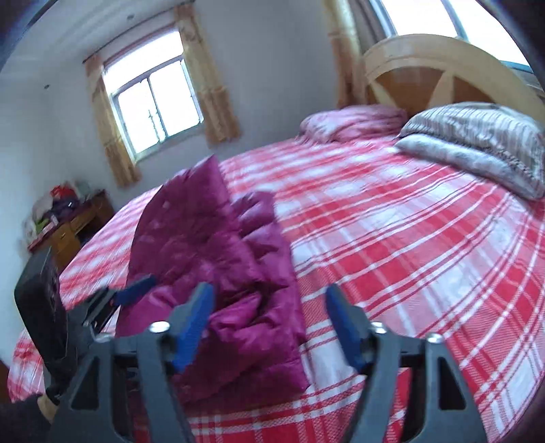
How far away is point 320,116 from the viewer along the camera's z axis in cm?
99.9

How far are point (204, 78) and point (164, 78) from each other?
58.5cm

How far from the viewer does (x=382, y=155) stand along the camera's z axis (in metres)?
0.57

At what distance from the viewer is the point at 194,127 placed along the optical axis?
2.02 metres

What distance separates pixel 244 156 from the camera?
49.89 inches

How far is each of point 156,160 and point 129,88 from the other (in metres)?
1.07

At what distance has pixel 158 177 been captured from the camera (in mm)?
2181

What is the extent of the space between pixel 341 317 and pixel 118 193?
2887 millimetres

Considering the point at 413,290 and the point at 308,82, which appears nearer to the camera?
the point at 413,290

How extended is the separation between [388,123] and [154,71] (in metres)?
2.45

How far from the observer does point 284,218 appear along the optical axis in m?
0.42

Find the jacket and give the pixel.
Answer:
[211, 245]

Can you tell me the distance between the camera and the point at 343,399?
0.419 ft

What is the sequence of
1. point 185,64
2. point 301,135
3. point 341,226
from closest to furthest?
1. point 341,226
2. point 301,135
3. point 185,64

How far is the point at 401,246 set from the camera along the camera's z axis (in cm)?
24.2

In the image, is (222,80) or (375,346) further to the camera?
(222,80)

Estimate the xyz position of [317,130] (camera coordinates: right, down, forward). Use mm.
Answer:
(264, -529, 966)

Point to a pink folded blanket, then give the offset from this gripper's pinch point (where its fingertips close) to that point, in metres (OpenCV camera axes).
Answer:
(354, 119), offset (0.433, -0.588, 0.722)

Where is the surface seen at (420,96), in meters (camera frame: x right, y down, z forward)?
(0.762, -0.670, 0.646)
